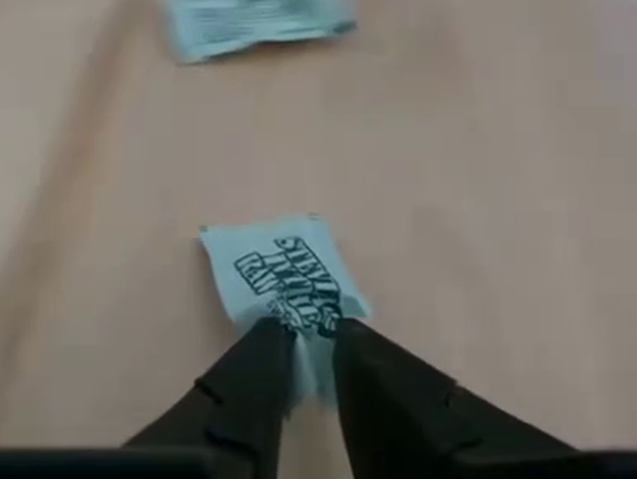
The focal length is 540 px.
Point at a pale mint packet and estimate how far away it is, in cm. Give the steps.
Location: (281, 276)
Endpoints: (239, 329), (349, 273)
Size in the image = √((349 − 239)² + (329 − 273)²) = 123 px
Real size ≈ 3.0 cm
Distance = focal length × real size / size in the image = 540 × 3.0 / 123 = 13.2 cm
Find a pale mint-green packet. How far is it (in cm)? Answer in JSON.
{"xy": [281, 7], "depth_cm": 17.9}
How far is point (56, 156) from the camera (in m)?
0.145
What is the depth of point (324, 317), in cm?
12.0
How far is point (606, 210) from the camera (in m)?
0.155
